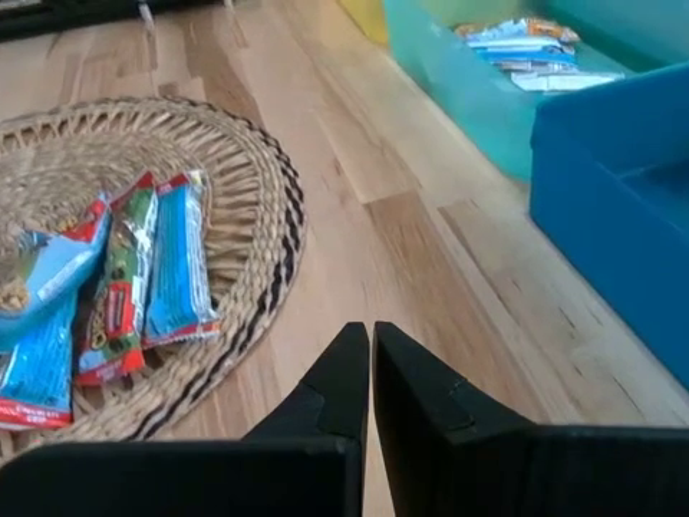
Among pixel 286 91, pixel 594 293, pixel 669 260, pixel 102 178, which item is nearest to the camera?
pixel 669 260

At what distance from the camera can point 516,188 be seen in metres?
0.324

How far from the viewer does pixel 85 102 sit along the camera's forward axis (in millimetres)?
449

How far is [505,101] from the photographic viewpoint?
0.978ft

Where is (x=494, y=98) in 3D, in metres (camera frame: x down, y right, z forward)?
(-0.102, 0.095, 0.311)

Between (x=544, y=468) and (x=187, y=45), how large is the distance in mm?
596

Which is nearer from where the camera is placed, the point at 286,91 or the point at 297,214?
the point at 297,214

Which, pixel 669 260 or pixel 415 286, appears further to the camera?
pixel 415 286

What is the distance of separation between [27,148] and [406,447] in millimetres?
434

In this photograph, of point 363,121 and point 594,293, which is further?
point 363,121

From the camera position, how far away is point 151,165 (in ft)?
1.167

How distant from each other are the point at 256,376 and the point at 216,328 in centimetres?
3.8

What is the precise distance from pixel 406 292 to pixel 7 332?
206mm

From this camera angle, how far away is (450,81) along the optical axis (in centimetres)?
36.6

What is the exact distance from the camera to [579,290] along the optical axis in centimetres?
26.1

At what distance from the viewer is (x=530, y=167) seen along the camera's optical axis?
1.010 ft

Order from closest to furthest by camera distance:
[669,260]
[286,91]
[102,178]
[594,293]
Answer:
[669,260] → [594,293] → [102,178] → [286,91]

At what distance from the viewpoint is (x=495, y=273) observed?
0.272 meters

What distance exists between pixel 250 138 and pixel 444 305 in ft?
0.704

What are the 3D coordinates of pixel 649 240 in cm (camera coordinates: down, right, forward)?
(-0.8, 13.0, 21.3)

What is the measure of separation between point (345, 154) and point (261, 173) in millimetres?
65

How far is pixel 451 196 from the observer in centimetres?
32.3

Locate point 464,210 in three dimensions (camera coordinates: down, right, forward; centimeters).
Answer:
(-3.0, 7.5, 31.1)
